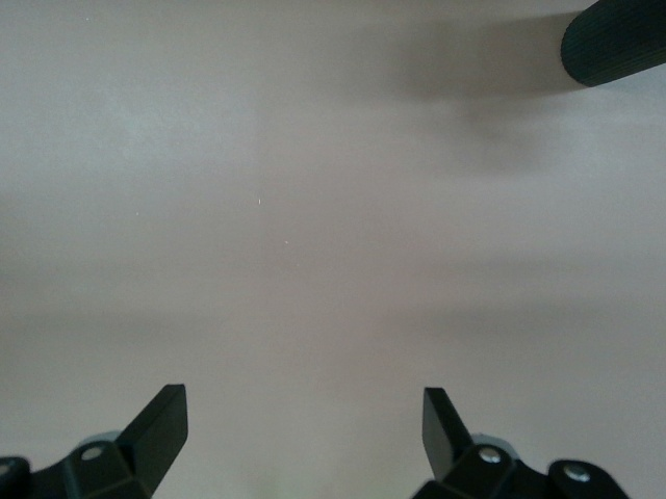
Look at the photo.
(1) distance from the point at (317,248) to the point at (639,385)?
(A) 53 centimeters
(B) 28 centimeters
Solution: A
(2) Measure the point at (308,32) to the point at (365,324), straight line.
(A) 26 centimeters
(B) 41 centimeters
Solution: B
(3) How far does the point at (257,281) sit from the point at (519,310)?
(A) 71 centimeters
(B) 38 centimeters
Solution: B
(4) Please report the distance between the lens and the point at (639,385).
(A) 61 centimeters
(B) 101 centimeters
Solution: A
(5) Which would the camera see as farther away: the point at (308,32) or the point at (225,363)?
(A) the point at (225,363)
(B) the point at (308,32)
Solution: A
(6) Depth reading at the point at (365,324)?
(A) 59 centimeters
(B) 124 centimeters
(C) 28 centimeters
(D) 13 centimeters
Solution: A
